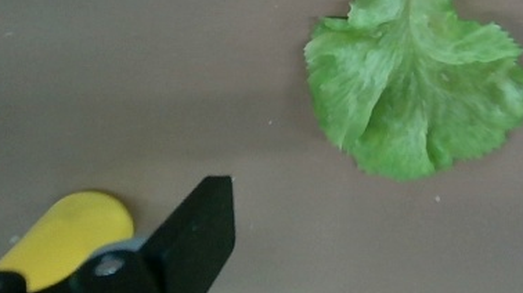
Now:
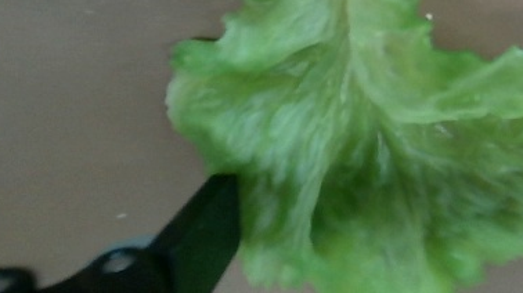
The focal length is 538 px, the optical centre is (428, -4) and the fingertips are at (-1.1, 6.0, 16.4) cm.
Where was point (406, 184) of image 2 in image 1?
[422, 101]
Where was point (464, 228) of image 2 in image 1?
[447, 132]
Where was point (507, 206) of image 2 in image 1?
[472, 120]
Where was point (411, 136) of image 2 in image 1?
[429, 75]
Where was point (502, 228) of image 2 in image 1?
[468, 134]
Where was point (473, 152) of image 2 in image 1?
[460, 87]
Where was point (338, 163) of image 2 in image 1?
[389, 85]
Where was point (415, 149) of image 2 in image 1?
[430, 83]
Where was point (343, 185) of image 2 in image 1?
[389, 98]
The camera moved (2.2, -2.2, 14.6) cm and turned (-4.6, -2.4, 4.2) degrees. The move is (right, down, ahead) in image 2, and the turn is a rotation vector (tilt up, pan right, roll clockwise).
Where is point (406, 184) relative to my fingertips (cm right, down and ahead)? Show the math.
Same point in image 1: (422, 101)
Lens distortion: small
With the camera's turn undone = (422, 101) rotated by (4.6, 2.4, -4.2) degrees = (451, 56)
Shift in y = 56 - 184 = -128 px
Pixels from centre = 56 - (-4) = 60 px
Depth = (focal length * move down - pixels from centre * move ahead) / shift = (538 * (-2.2) - 60 * 14.6) / (-128) = (-1183.6 - 876) / (-128) = -2059.6 / (-128) = 16.1 cm
Right of the camera = (x - centre x) * depth / focal length = (406 - 428) * 16.1 / 538 = -0.7 cm
Down from the camera = (y - centre y) * depth / focal length = (184 - (-4)) * 16.1 / 538 = 5.6 cm
From the fingertips = (right, down, depth) - fingertips = (-0.7, 5.6, 16.1) - (-1.1, 6.0, 16.4) = (0.4, -0.4, -0.3) cm
Would closing now pinch that exact spot? yes
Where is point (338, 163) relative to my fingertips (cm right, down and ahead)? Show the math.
Same point in image 1: (389, 85)
Lens distortion: small
With the camera's turn undone = (389, 85) rotated by (4.6, 2.4, -4.2) degrees = (417, 43)
Shift in y = 43 - 163 = -120 px
Pixels from centre = 43 - (-4) = 47 px
Depth = (focal length * move down - pixels from centre * move ahead) / shift = (538 * (-2.2) - 47 * 14.6) / (-120) = (-1183.6 - 686.2) / (-120) = -1869.8 / (-120) = 15.6 cm
Right of the camera = (x - centre x) * depth / focal length = (338 - 428) * 15.6 / 538 = -2.6 cm
Down from the camera = (y - centre y) * depth / focal length = (163 - (-4)) * 15.6 / 538 = 4.8 cm
From the fingertips = (right, down, depth) - fingertips = (-2.6, 4.8, 15.6) - (-1.1, 6.0, 16.4) = (-1.5, -1.2, -0.8) cm
Would closing now pinch that exact spot? maybe
